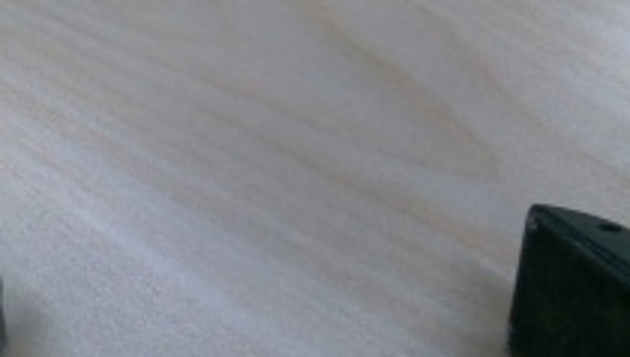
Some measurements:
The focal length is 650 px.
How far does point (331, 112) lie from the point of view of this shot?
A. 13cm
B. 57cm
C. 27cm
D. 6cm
A.
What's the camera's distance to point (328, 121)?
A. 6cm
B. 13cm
B.
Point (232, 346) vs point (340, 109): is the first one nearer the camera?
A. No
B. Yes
B.
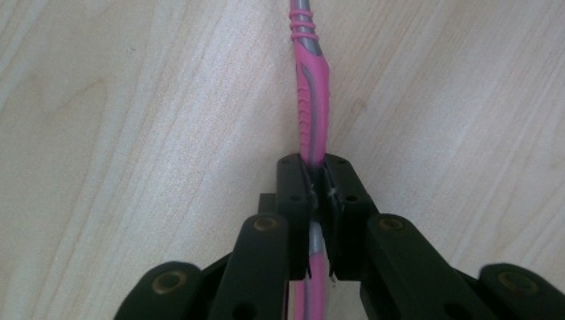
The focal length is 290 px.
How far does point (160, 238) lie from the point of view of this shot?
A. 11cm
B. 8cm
A.
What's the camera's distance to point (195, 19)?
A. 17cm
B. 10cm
B.
